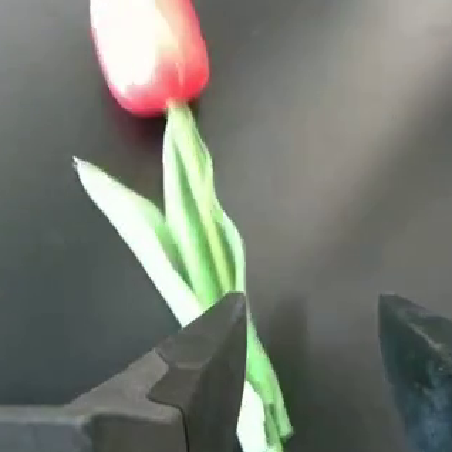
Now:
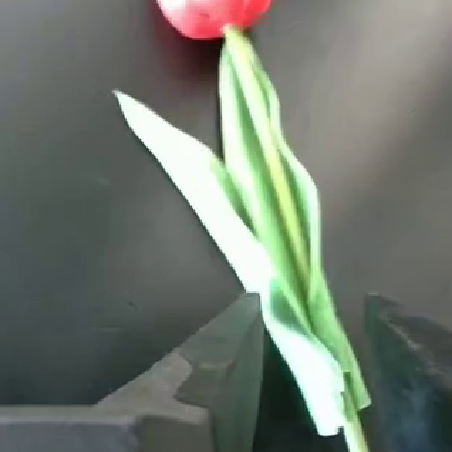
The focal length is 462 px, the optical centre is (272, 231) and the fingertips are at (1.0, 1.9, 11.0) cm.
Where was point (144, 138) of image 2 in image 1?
[98, 202]
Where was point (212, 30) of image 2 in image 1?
[155, 104]
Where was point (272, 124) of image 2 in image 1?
[205, 182]
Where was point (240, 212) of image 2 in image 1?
[178, 265]
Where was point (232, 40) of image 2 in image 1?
[173, 112]
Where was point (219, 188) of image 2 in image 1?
[159, 244]
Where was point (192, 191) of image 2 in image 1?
[139, 247]
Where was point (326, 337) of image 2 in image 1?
[251, 373]
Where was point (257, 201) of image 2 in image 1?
[193, 254]
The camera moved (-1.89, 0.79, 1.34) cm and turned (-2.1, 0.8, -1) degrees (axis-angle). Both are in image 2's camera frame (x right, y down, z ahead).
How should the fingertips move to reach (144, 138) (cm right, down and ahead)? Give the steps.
Same point in image 1: (98, 202)
Lens distortion: small
With the camera's turn undone = (98, 202) rotated by (2.1, -0.8, 1) degrees = (91, 182)
Shift in x = 91 - 144 = -53 px
Pixels from centre = 91 - 272 = -181 px
Depth = (focal length * move right - pixels from centre * move ahead) / shift = (462 * (-1.89) - (-181) * 1.34) / (-53) = (-873.18 - (-242.54)) / (-53) = -630.64 / (-53) = 11.9 cm
Right of the camera = (x - centre x) * depth / focal length = (144 - 272) * 11.9 / 462 = -3.3 cm
Down from the camera = (y - centre y) * depth / focal length = (138 - 231) * 11.9 / 462 = -2.4 cm
From the fingertips = (right, down, depth) - fingertips = (-3.3, -2.4, 11.9) - (1.0, 1.9, 11.0) = (-4.3, -4.3, 0.9) cm
Between the fingers? no
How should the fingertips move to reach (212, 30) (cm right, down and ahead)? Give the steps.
Same point in image 1: (155, 104)
Lens distortion: small
With the camera's turn undone = (155, 104) rotated by (2.1, -0.8, 1) degrees = (149, 83)
Shift in x = 149 - 212 = -63 px
Pixels from centre = 149 - 272 = -123 px
Depth = (focal length * move right - pixels from centre * move ahead) / shift = (462 * (-1.89) - (-123) * 1.34) / (-63) = (-873.18 - (-164.82)) / (-63) = -708.36 / (-63) = 11.2 cm
Right of the camera = (x - centre x) * depth / focal length = (212 - 272) * 11.2 / 462 = -1.5 cm
Down from the camera = (y - centre y) * depth / focal length = (30 - 231) * 11.2 / 462 = -4.9 cm
From the fingertips = (right, down, depth) - fingertips = (-1.5, -4.9, 11.2) - (1.0, 1.9, 11.0) = (-2.5, -6.8, 0.2) cm
Between the fingers? no
